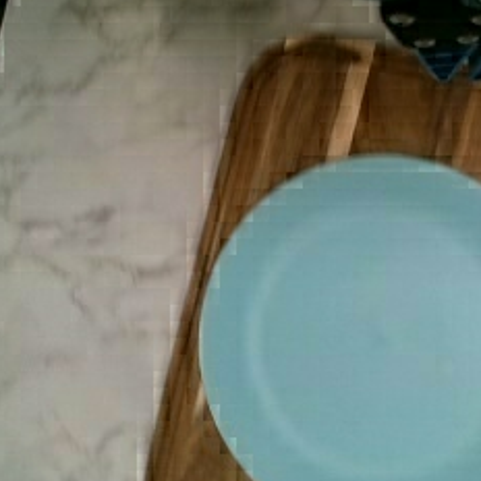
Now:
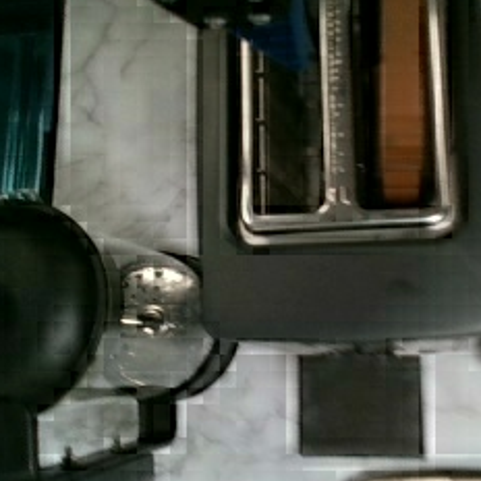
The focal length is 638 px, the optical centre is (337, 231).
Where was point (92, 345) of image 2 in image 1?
out of view
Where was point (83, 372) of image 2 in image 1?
out of view
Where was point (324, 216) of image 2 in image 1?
out of view
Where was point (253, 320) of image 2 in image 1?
out of view
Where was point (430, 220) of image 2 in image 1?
out of view
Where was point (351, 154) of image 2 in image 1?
out of view
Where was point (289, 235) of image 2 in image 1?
out of view
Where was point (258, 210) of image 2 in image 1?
out of view
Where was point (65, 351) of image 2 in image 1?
out of view
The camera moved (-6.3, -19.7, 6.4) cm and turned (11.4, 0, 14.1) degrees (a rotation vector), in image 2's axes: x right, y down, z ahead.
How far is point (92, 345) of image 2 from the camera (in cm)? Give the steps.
Same point in image 1: out of view, so can't triangulate
Estimated depth ≈ 28.0 cm
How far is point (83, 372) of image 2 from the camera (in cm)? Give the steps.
Same point in image 1: out of view, so can't triangulate
Estimated depth ≈ 27.9 cm
